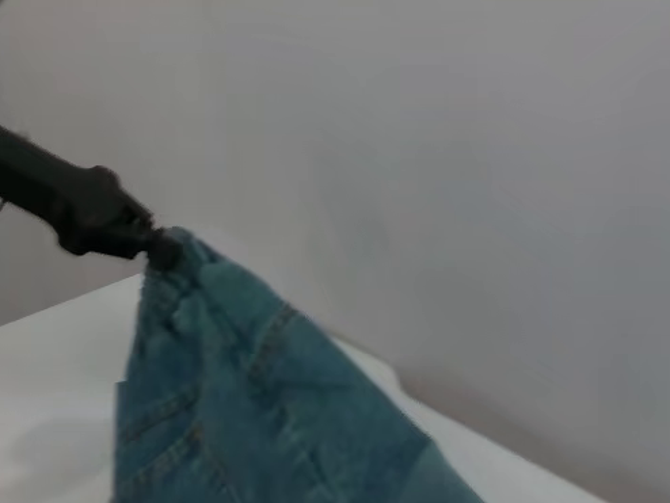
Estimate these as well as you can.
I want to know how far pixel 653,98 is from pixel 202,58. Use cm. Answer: 44.0 centimetres
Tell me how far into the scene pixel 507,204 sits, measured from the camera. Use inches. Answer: 21.3 inches
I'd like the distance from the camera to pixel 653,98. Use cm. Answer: 44.5 centimetres
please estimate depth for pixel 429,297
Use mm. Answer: 635 millimetres
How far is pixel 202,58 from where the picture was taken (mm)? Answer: 759 millimetres
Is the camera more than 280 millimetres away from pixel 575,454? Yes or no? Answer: yes
